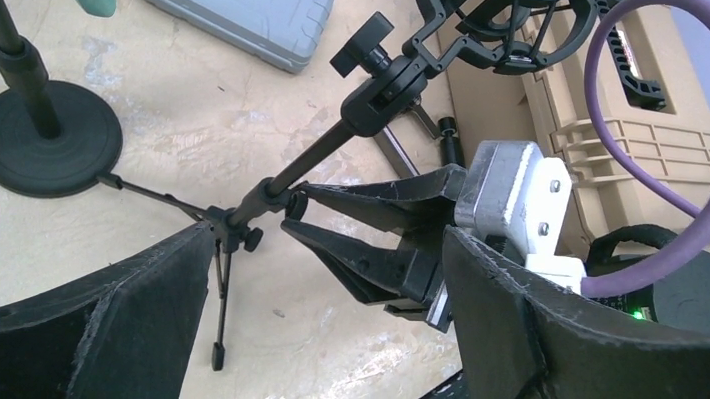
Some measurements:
The left/right displacement of the black round-base stand at <43, 168> relative to the tool tip is two hundred fifty-two millimetres to the left.
